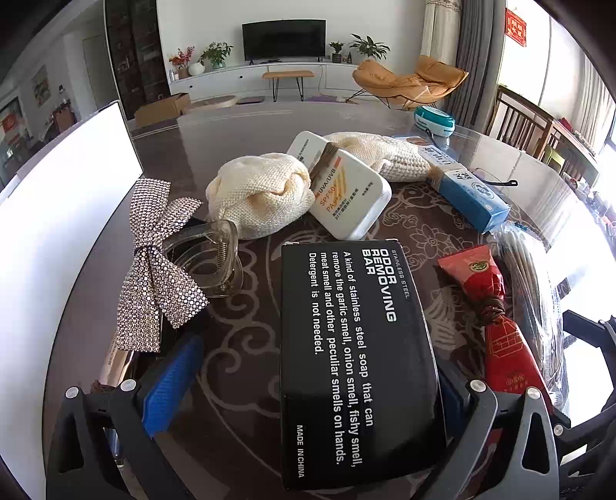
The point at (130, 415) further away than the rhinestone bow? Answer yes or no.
no

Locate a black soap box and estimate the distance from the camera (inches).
(354, 358), 3.0 in

